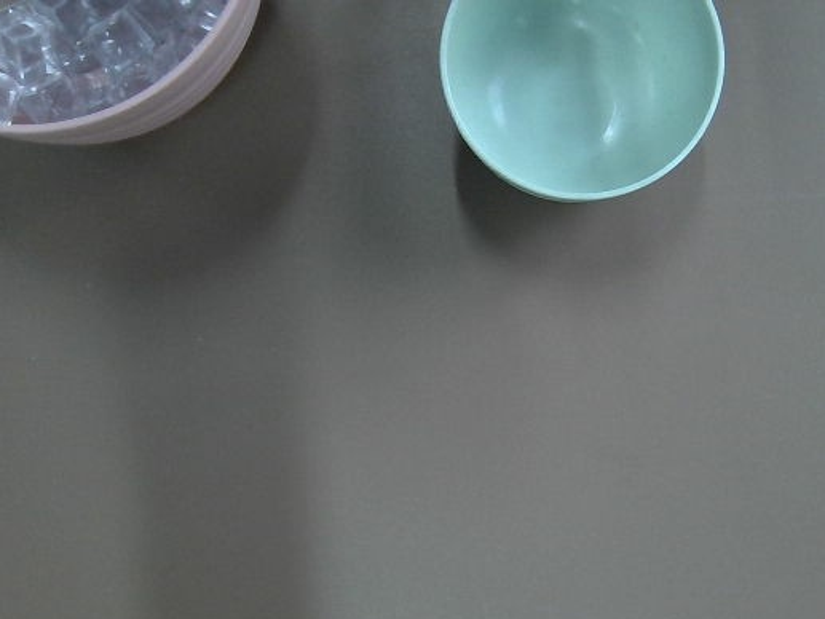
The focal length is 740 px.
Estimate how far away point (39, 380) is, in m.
0.40
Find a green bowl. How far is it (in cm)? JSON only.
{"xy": [581, 99], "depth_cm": 40.0}
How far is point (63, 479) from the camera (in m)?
0.40
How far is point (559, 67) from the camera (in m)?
0.40
